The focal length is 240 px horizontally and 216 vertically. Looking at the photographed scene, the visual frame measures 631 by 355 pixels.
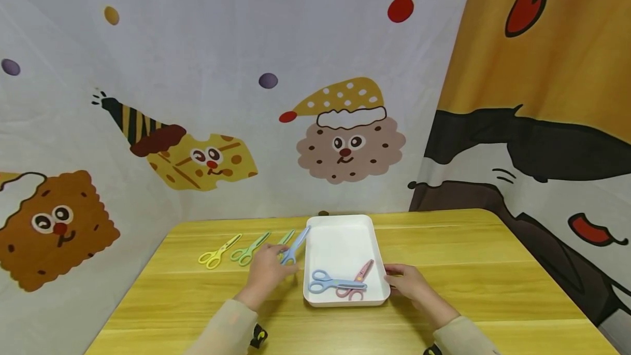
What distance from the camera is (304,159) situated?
0.621m

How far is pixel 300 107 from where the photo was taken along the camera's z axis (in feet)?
1.720

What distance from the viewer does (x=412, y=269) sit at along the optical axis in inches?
19.84

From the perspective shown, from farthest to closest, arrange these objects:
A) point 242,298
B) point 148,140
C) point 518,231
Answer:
point 518,231
point 148,140
point 242,298

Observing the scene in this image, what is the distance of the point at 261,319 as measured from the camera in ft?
1.663

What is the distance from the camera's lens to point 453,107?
1.790 ft

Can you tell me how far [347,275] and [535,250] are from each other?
51.2 cm

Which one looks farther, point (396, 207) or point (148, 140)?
point (396, 207)

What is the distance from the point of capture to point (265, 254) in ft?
1.674

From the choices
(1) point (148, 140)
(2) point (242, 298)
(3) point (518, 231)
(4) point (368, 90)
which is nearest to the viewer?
(2) point (242, 298)

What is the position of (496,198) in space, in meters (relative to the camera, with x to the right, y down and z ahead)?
(0.549, 0.069, 0.727)

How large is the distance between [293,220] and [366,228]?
0.228 metres

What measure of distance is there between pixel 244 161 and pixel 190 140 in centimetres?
13.5

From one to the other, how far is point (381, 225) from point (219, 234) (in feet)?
1.619

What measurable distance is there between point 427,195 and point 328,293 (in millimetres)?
427

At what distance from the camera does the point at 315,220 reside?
2.341 ft

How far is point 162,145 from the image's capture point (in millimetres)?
584

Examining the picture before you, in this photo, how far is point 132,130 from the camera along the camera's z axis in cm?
55.9

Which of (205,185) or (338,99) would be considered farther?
(205,185)

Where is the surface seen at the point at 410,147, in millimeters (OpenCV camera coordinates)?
(239, -84, 607)

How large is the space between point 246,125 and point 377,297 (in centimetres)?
52.0

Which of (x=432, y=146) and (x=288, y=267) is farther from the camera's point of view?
(x=432, y=146)

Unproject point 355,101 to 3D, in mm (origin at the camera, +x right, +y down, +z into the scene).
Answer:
(86, -179, 521)
